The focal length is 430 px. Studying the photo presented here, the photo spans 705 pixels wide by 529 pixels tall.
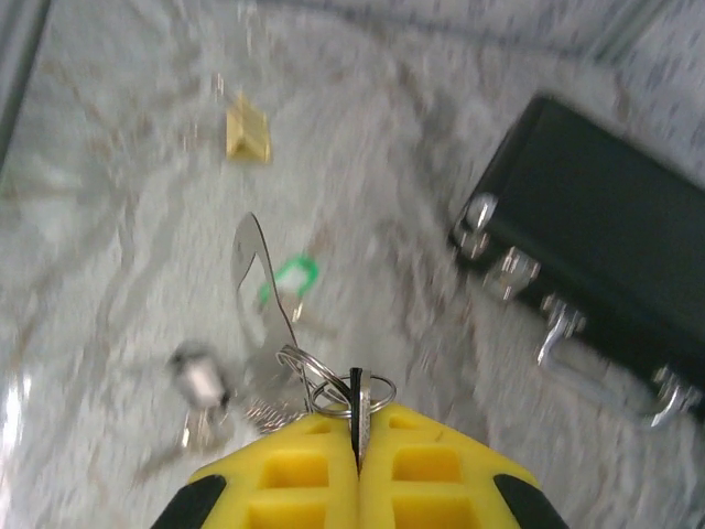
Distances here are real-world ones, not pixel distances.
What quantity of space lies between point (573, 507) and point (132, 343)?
290 mm

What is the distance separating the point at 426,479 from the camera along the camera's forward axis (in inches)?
2.85

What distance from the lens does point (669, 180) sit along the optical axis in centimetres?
38.2

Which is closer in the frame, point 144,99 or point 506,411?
point 506,411

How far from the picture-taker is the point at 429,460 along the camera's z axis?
72 mm

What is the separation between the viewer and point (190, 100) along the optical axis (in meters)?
0.365

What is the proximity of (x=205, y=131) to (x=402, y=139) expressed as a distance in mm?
180

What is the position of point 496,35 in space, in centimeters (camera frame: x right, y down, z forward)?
(20.2, -32.6, 60.7)

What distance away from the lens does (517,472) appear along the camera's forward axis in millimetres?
64

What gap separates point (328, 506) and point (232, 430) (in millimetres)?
204

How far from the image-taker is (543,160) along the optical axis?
34.7 centimetres

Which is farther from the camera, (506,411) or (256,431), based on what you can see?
(506,411)

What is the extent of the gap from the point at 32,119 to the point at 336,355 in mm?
281

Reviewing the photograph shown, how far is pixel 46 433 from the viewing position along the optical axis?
21.6cm

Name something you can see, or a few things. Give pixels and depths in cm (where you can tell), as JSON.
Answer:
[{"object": "thin dark metal blade", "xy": [355, 406], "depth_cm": 8.3}, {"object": "blurred dark-and-silver small key", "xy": [199, 377], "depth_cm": 25.1}, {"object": "green-headed key", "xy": [289, 278], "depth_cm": 30.1}, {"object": "small round wire ring", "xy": [373, 388]}, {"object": "short chain", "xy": [271, 410]}, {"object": "keyring", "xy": [251, 258]}]

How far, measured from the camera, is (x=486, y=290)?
1.127 ft

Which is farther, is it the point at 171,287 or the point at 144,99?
the point at 144,99

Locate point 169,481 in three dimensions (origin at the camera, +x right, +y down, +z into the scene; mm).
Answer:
(-95, 111, 220)
